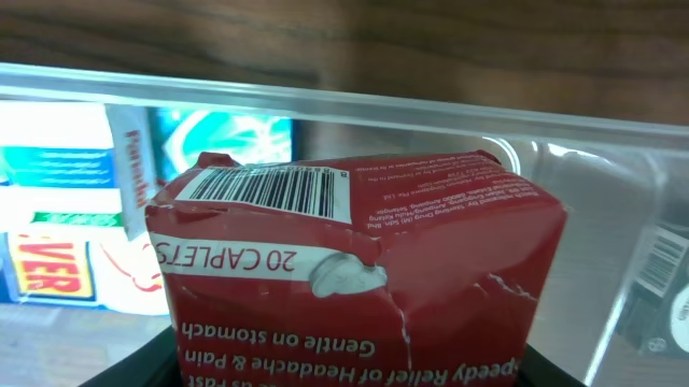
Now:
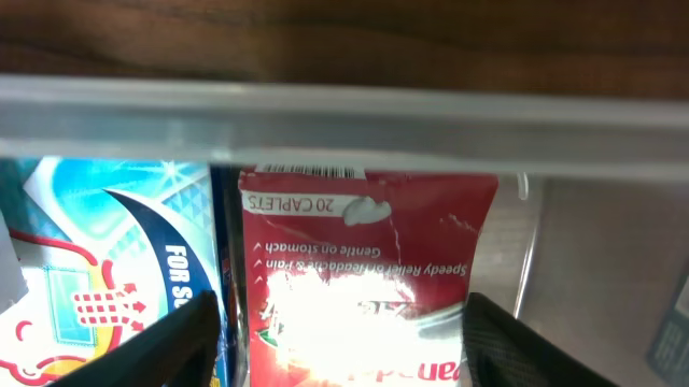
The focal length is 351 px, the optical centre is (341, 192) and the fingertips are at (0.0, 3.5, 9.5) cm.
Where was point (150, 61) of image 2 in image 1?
[245, 63]
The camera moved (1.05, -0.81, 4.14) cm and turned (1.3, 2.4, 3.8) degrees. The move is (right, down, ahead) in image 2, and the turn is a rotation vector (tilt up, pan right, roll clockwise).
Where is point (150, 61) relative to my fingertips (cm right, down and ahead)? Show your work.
Match in image 1: (245, 63)
Lens distortion: small
Without the rotation = (245, 63) rotated by (-1.3, -2.4, -3.8) degrees = (222, 78)
Shift in x = 222 − 150 = 72 px
Pixels from centre = 222 − 341 = -119 px
Depth = (focal length × move right − pixels from centre × move ahead) ÷ shift = (351 × 1.05 − (-119) × 4.14) ÷ 72 = (368.55 − (-492.66)) ÷ 72 = 861.21 ÷ 72 = 12.0 cm
Right of the camera = (x − centre x) × depth ÷ focal length = (150 − 341) × 12.0 ÷ 351 = -6.5 cm
Down from the camera = (y − centre y) × depth ÷ focal length = (61 − 192) × 12.0 ÷ 351 = -4.5 cm
From the fingertips = (right, down, depth) − fingertips = (-6.5, -4.5, 12.0) − (0.0, 3.5, 9.5) = (-6.5, -8.0, 2.5) cm
Between the fingers? no
